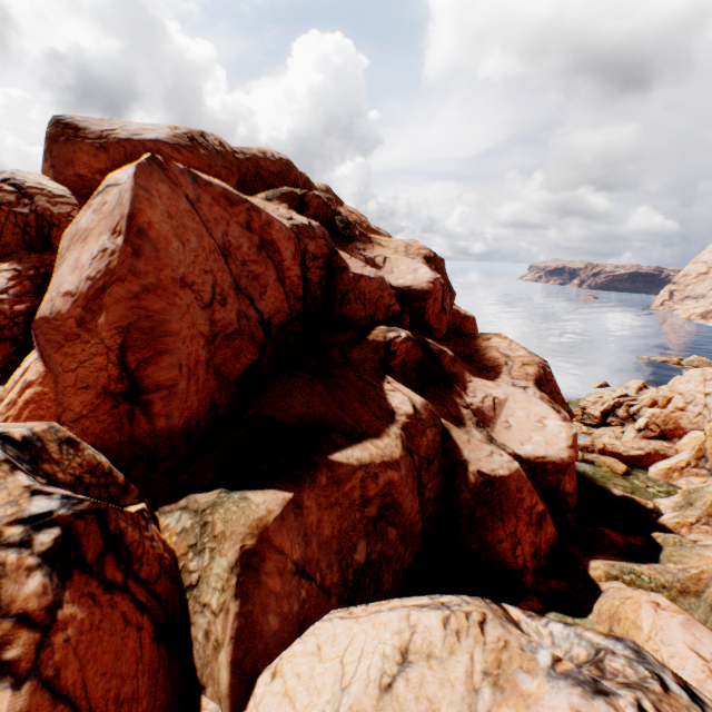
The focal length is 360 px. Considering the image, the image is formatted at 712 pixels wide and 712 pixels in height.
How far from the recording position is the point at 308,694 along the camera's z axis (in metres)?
6.26

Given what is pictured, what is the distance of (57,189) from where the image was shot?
22.5 m

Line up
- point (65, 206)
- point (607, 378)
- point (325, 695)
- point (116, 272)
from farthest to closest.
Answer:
point (607, 378)
point (65, 206)
point (116, 272)
point (325, 695)

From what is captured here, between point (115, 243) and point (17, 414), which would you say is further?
point (17, 414)

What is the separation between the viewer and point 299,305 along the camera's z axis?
24.5 meters

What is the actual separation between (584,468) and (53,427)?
44.1m

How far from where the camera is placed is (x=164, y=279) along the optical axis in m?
13.7

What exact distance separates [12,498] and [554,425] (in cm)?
2532

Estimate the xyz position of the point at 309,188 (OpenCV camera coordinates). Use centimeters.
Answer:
(-505, -1830, 3891)

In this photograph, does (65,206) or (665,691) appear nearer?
(665,691)

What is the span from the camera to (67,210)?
21.9 metres

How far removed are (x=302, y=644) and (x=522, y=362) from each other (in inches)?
1051

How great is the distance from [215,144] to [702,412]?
191 feet

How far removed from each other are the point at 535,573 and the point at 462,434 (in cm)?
877

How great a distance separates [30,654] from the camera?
15.6 ft

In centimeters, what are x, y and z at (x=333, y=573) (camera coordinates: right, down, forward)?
(-71, 676, 1107)

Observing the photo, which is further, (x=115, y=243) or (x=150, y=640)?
(x=115, y=243)

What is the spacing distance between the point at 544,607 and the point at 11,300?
3075 cm

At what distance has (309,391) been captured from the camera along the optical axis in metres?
17.8

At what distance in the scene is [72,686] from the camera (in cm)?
495

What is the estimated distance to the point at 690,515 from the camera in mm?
28547

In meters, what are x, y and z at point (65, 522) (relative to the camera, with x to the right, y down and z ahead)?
(-5.20, 2.97, 6.36)

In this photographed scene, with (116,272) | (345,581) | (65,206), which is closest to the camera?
(345,581)
